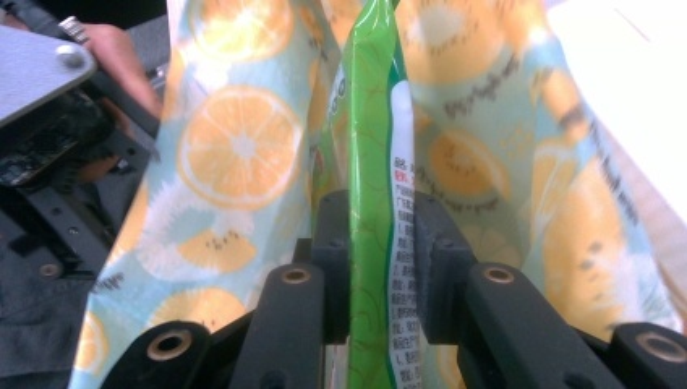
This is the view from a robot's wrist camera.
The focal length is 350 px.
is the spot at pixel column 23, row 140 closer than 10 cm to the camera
No.
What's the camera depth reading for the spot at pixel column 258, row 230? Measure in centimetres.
15.0
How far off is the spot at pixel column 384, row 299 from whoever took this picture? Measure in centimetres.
8.1
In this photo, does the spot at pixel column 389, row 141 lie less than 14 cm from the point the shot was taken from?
Yes.
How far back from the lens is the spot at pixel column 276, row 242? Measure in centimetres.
15.0
